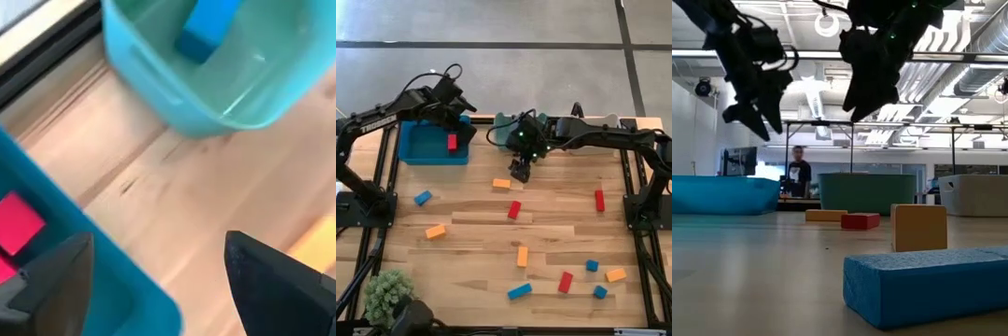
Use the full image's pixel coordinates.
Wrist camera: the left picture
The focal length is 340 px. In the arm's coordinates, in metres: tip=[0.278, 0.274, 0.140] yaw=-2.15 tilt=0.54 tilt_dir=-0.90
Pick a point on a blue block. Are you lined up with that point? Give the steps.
Blue block: pixel (207, 26)
Going straight down, the gripper lands at: (124, 246)
Offset right in the image ≈ 0.066 m
Offset up in the image ≈ 0.164 m
Image right, in the arm's axes = (cos(yaw), sin(yaw)) = (cos(-2.15), sin(-2.15)) = (-0.547, -0.837)
Image up, in the arm's axes = (-sin(yaw), cos(yaw)) = (0.837, -0.547)
Move = offset right × image right + offset up × image up = 0.066 × (-0.547, -0.837) + 0.164 × (0.837, -0.547) = (0.101, -0.145) m
New position = tip + move = (0.278, 0.274) + (0.101, -0.145) = (0.379, 0.129) m
Distance to move = √(0.101² + (-0.145)²) = 0.177 m
Lined up (within 0.02 m)? 0.177 ≥ 0.02, so no
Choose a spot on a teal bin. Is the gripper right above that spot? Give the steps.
Teal bin: pixel (215, 98)
Going straight down, the gripper lands at: (124, 246)
Offset right in the image ≈ 0.085 m
Offset up in the image ≈ 0.122 m
Image right, in the arm's axes = (cos(yaw), sin(yaw)) = (cos(-2.15), sin(-2.15)) = (-0.547, -0.837)
Image up, in the arm's axes = (-sin(yaw), cos(yaw)) = (0.837, -0.547)
Move = offset right × image right + offset up × image up = 0.085 × (-0.547, -0.837) + 0.122 × (0.837, -0.547) = (0.056, -0.138) m
New position = tip + move = (0.278, 0.274) + (0.056, -0.138) = (0.334, 0.136) m
Distance to move = √(0.056² + (-0.138)²) = 0.149 m
Lined up (within 0.02 m)? 0.149 ≥ 0.02, so no
